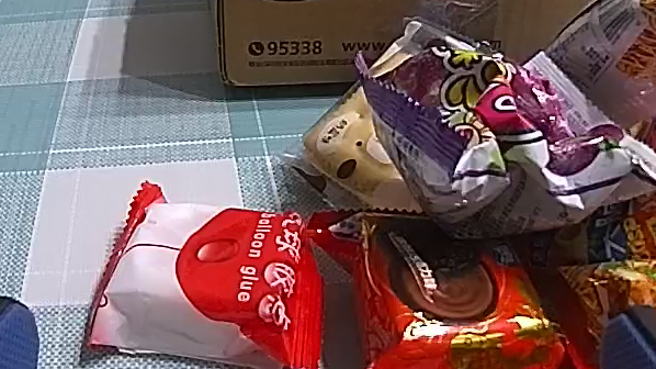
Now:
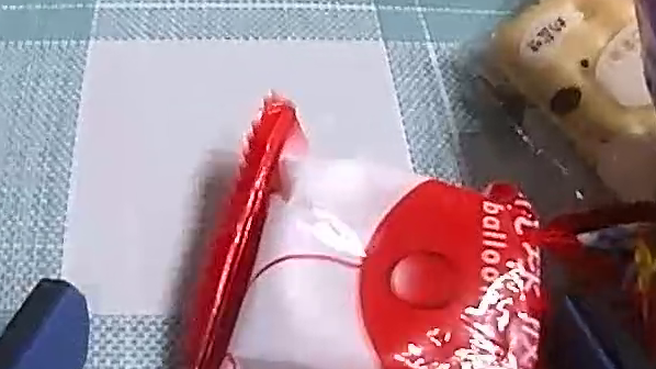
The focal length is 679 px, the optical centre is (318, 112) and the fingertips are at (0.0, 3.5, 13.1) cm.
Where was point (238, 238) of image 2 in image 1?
[117, 249]
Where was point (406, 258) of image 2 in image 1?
[208, 243]
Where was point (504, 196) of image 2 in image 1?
[282, 213]
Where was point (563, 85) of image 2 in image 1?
[344, 159]
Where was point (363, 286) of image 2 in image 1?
[179, 257]
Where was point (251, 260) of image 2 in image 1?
[119, 255]
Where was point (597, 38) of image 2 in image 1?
[368, 127]
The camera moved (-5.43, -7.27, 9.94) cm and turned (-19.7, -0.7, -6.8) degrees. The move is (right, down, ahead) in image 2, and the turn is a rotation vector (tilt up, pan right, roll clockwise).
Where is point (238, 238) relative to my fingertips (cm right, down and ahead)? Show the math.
Same point in image 1: (117, 249)
Lens distortion: small
Without the rotation = (117, 249) rotated by (19.7, 0.7, 6.8) degrees = (126, -11)
Shift in y = -11 - 238 = -249 px
Pixels from centre = -11 - 112 = -123 px
Depth = (focal length * move down - pixels from centre * move ahead) / shift = (679 * (-7.27) - (-123) * 9.94) / (-249) = (-4936.33 - (-1222.62)) / (-249) = -3713.71 / (-249) = 14.9 cm
Right of the camera = (x - centre x) * depth / focal length = (238 - 318) * 14.9 / 679 = -1.8 cm
Down from the camera = (y - centre y) * depth / focal length = (238 - 112) * 14.9 / 679 = 2.8 cm
From the fingertips = (right, down, depth) - fingertips = (-1.8, 2.8, 14.9) - (0.0, 3.5, 13.1) = (-1.8, -0.7, 1.8) cm
Between the fingers? no
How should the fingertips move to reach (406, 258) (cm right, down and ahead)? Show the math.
Same point in image 1: (208, 243)
Lens distortion: small
Without the rotation = (208, 243) rotated by (19.7, 0.7, 6.8) degrees = (216, -6)
Shift in y = -6 - 258 = -264 px
Pixels from centre = -6 - 112 = -118 px
Depth = (focal length * move down - pixels from centre * move ahead) / shift = (679 * (-7.27) - (-118) * 9.94) / (-264) = (-4936.33 - (-1172.92)) / (-264) = -3763.41 / (-264) = 14.3 cm
Right of the camera = (x - centre x) * depth / focal length = (406 - 318) * 14.3 / 679 = 1.9 cm
Down from the camera = (y - centre y) * depth / focal length = (258 - 112) * 14.3 / 679 = 3.1 cm
From the fingertips = (right, down, depth) - fingertips = (1.9, 3.1, 14.3) - (0.0, 3.5, 13.1) = (1.9, -0.4, 1.2) cm
Between the fingers? maybe
